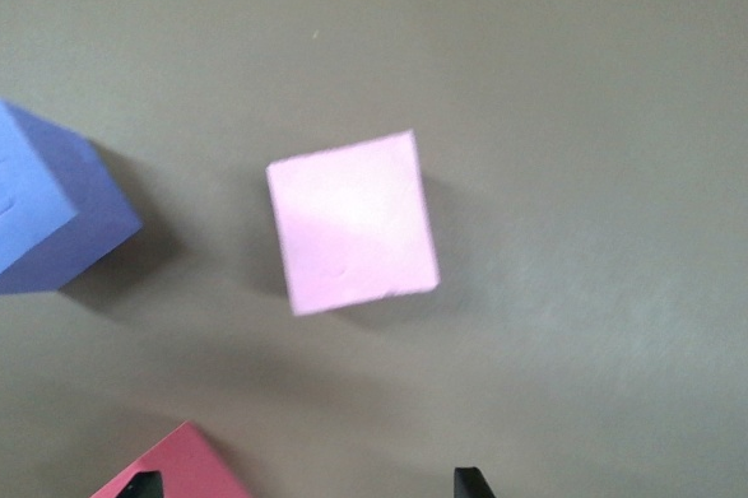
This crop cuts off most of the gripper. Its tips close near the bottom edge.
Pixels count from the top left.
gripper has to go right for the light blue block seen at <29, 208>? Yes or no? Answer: No.
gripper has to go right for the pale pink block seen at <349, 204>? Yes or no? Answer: Yes.
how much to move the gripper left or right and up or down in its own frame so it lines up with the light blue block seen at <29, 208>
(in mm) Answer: Left by 116 millimetres, up by 91 millimetres.
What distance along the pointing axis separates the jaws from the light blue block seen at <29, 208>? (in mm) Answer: Around 47 millimetres.
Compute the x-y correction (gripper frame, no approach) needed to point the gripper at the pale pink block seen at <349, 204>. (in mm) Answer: Right by 14 millimetres, up by 92 millimetres.
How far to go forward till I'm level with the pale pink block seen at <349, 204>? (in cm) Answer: Around 4.2 centimetres.
